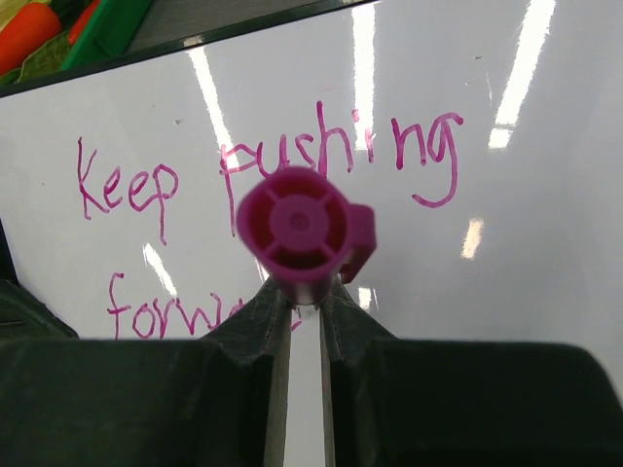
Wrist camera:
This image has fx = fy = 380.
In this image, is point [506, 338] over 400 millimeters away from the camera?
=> No
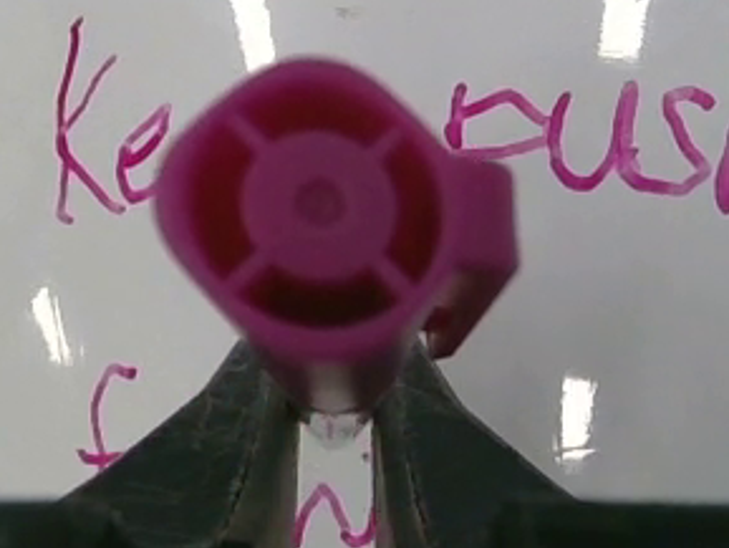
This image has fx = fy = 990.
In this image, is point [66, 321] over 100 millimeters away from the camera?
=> Yes
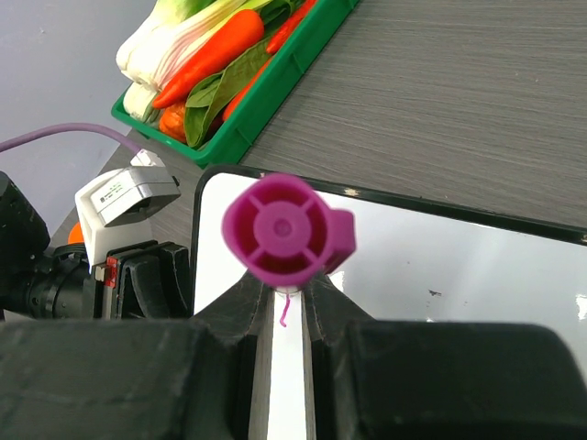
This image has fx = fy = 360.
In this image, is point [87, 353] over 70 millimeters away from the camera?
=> No
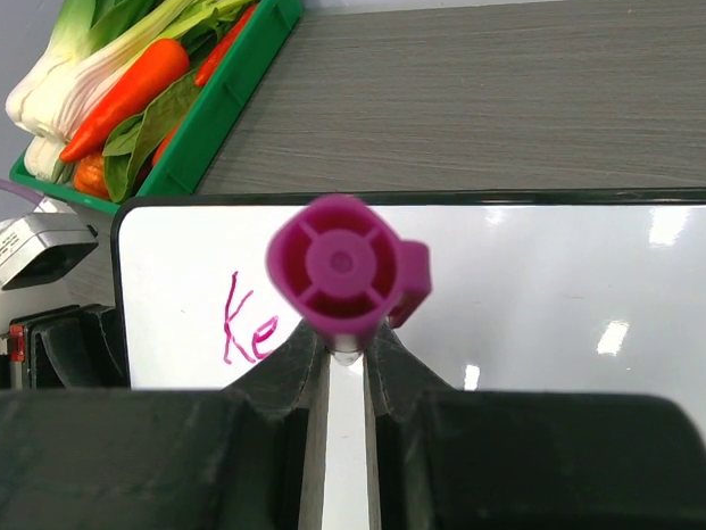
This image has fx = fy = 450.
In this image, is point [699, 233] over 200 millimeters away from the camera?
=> No
